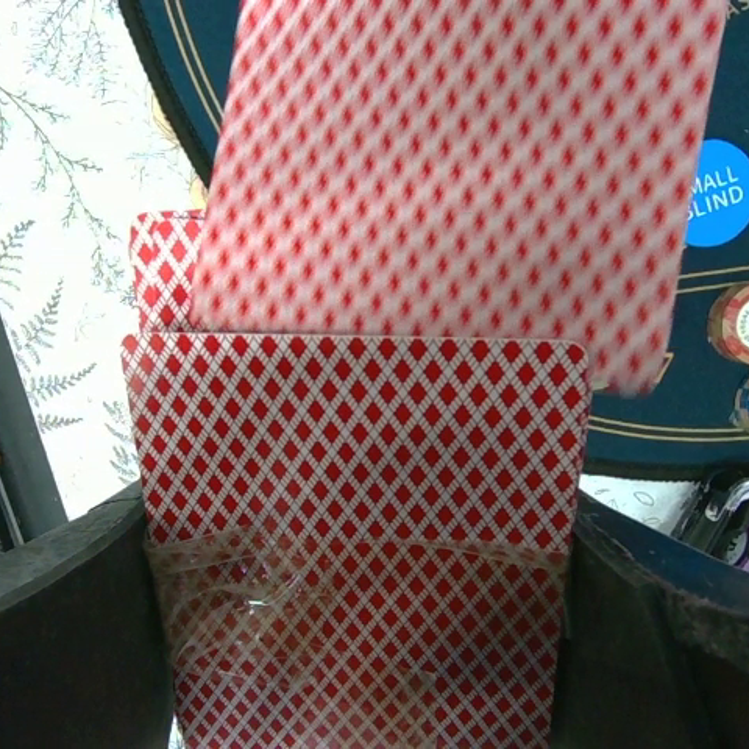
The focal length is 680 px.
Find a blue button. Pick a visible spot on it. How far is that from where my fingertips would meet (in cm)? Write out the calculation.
Where the fingertips would meet: pixel (353, 465), depth ≈ 14.9 cm
Blue button: pixel (724, 188), depth ≈ 32.1 cm
Forward = object depth - fingertip depth = 32.1 - 14.9 = 17.2 cm
Right of the fingertips ≈ 17.7 cm
Down from the fingertips ≈ -11.1 cm
Distance = √(forward² + right² + down²) = √(17.2² + 17.7² + (-11.1)²) = 27.1 cm
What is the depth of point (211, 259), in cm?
9.2
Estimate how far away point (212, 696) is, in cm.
11.0
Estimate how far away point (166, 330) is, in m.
0.094
